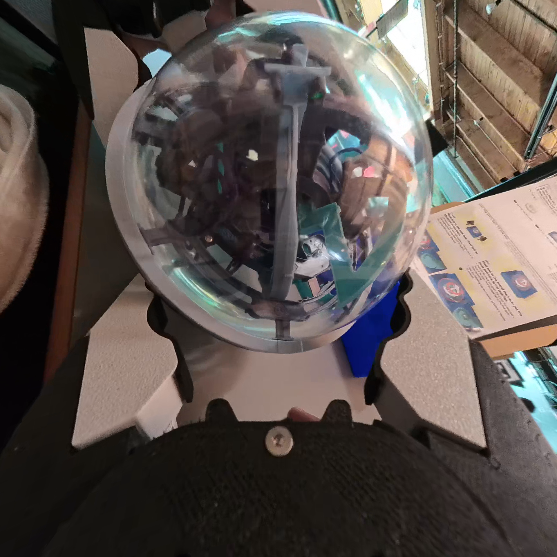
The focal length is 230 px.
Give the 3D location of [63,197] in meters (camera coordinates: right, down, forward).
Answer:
(-0.152, -0.057, 0.165)

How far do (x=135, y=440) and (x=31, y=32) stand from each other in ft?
1.12

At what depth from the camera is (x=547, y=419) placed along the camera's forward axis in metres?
4.92

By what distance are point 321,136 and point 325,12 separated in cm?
677.8

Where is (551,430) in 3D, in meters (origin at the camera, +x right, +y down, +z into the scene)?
(5.677, 3.169, 4.858)

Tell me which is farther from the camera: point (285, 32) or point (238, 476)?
point (285, 32)

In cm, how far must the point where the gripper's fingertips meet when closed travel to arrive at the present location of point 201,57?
9.9

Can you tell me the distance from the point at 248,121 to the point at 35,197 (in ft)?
0.50

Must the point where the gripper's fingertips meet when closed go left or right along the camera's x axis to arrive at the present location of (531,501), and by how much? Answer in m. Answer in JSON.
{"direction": "right", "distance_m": 0.049}

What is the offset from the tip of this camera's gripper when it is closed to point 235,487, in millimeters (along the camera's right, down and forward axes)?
(-8, 53, -109)

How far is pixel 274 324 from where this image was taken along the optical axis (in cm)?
9.6

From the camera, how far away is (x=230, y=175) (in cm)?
9.1

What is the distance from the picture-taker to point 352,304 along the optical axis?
0.358 ft

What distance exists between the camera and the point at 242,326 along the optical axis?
9.3cm

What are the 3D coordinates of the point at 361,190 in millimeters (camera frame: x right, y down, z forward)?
(34, -36, 96)

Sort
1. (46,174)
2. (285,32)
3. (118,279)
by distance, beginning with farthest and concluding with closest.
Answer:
(46,174) > (118,279) > (285,32)

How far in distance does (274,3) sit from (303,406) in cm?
27.4

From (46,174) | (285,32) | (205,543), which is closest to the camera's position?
(205,543)

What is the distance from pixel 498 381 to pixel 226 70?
13.9cm

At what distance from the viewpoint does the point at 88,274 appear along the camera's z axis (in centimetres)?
11.7

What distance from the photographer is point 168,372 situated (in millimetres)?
67

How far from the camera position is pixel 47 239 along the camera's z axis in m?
0.15

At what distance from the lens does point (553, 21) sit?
9.705 feet

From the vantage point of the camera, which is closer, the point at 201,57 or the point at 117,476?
the point at 117,476

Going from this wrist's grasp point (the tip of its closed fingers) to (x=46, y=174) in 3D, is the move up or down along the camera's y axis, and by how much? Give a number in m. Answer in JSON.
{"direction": "up", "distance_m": 0.058}

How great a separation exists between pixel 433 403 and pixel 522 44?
6.24 meters
